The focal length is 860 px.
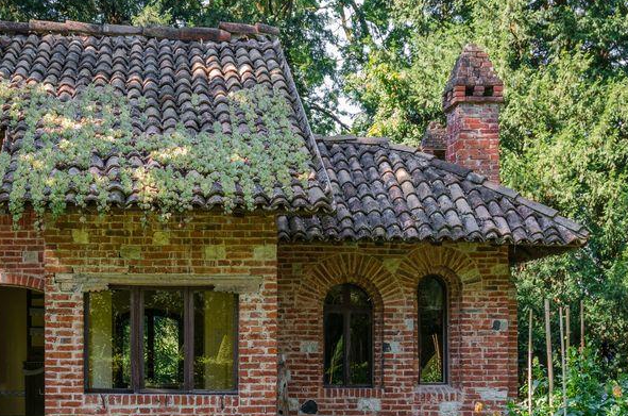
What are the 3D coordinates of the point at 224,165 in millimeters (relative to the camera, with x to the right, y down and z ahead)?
(-1010, -479, 9726)

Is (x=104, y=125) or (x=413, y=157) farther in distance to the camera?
(x=413, y=157)

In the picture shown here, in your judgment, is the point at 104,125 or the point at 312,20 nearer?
the point at 104,125

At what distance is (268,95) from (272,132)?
100cm

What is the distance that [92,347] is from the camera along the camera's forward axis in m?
10.2

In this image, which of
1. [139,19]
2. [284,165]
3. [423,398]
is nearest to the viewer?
[284,165]

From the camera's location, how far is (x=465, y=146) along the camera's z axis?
1343 cm

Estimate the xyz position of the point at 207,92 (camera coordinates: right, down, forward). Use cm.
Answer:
(-141, -153, 1144)

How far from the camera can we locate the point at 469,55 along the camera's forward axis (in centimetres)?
1363

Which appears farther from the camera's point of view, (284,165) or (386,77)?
(386,77)

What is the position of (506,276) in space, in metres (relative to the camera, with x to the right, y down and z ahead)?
(2.75, 0.97, 12.29)

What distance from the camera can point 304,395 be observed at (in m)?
12.0

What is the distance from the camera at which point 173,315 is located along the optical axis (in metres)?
10.3

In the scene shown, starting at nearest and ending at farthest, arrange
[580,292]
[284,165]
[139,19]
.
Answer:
[284,165]
[580,292]
[139,19]

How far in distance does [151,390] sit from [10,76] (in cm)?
453

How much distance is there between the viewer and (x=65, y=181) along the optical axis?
926 centimetres

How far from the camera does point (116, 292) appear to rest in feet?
33.7

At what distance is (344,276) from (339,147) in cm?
231

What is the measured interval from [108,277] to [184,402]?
174 centimetres

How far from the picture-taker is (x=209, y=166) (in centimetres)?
968

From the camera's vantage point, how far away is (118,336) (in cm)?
1026

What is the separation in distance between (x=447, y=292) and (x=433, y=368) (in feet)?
3.75

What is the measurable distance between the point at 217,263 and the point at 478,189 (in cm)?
434
